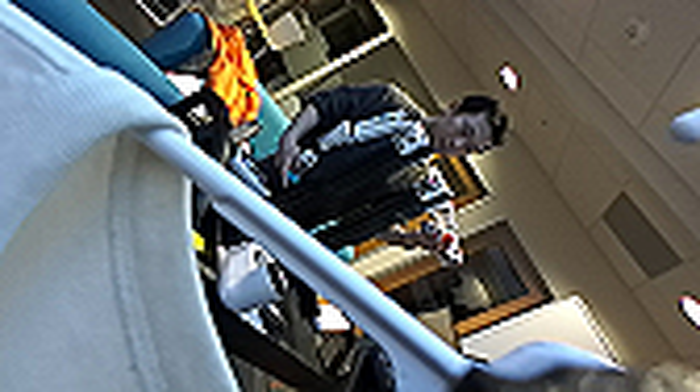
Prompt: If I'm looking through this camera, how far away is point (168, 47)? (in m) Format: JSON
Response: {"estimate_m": 1.60}

